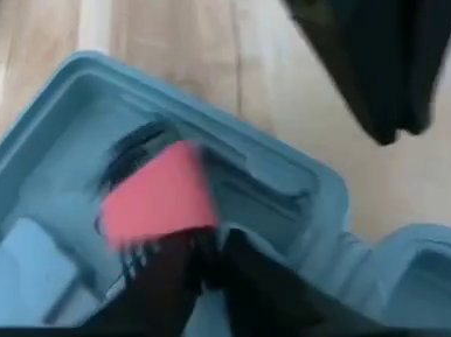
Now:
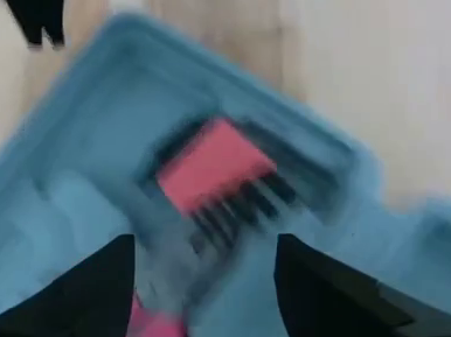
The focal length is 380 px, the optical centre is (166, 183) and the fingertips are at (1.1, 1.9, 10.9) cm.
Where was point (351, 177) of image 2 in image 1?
[314, 202]
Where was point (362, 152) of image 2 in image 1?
[327, 175]
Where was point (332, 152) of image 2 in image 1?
[293, 177]
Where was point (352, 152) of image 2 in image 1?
[315, 175]
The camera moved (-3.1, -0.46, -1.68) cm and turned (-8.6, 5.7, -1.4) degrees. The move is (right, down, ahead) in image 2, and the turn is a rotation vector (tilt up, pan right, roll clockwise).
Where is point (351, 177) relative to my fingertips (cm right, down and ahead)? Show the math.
Match in image 1: (314, 202)
Lens distortion: small
Corrected for the turn = (314, 202) rotated by (8.6, -5.7, 1.4) degrees = (272, 148)
Shift in x = 272 - 351 = -79 px
Pixels from centre = 272 - 166 = 106 px
Depth = (focal length * move right - pixels from centre * move ahead) / shift = (380 * (-3.1) - 106 * (-1.68)) / (-79) = (-1178 - (-178.08)) / (-79) = -999.92 / (-79) = 12.7 cm
Right of the camera = (x - centre x) * depth / focal length = (351 - 166) * 12.7 / 380 = 6.2 cm
Down from the camera = (y - centre y) * depth / focal length = (177 - 183) * 12.7 / 380 = -0.2 cm
From the fingertips = (right, down, depth) - fingertips = (6.2, -0.2, 12.7) - (1.1, 1.9, 10.9) = (5.1, -2.1, 1.8) cm
Would closing now pinch that exact spot? no
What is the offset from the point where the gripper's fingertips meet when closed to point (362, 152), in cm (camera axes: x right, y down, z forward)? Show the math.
Match in image 1: (327, 175)
Lens distortion: small
Corrected for the turn = (327, 175) rotated by (8.6, -5.7, 1.4) degrees = (287, 122)
Shift in x = 287 - 362 = -75 px
Pixels from centre = 287 - 166 = 121 px
Depth = (focal length * move right - pixels from centre * move ahead) / shift = (380 * (-3.1) - 121 * (-1.68)) / (-75) = (-1178 - (-203.28)) / (-75) = -974.72 / (-75) = 13.0 cm
Right of the camera = (x - centre x) * depth / focal length = (362 - 166) * 13.0 / 380 = 6.7 cm
Down from the camera = (y - centre y) * depth / focal length = (152 - 183) * 13.0 / 380 = -1.1 cm
From the fingertips = (right, down, depth) - fingertips = (6.7, -1.1, 13.0) - (1.1, 1.9, 10.9) = (5.6, -3.0, 2.1) cm
Would closing now pinch that exact spot? no
